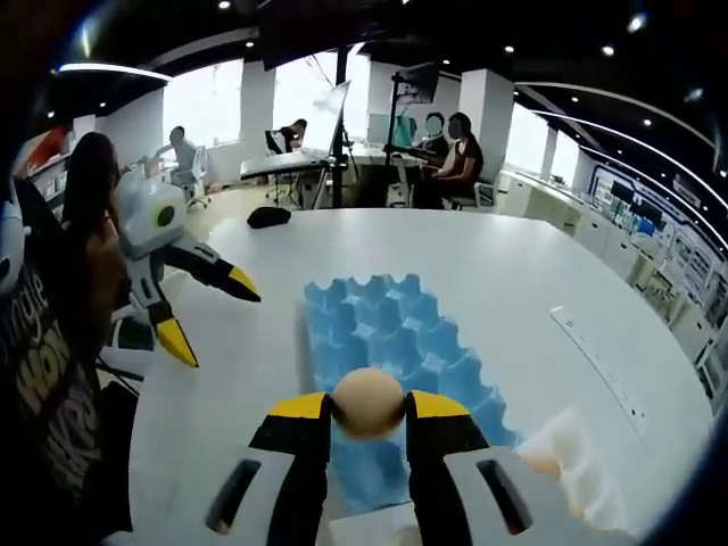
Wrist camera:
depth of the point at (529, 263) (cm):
44.7
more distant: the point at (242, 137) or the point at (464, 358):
point at (242, 137)
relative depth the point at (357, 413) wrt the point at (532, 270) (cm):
-32.9
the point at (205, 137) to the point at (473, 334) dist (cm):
498.3
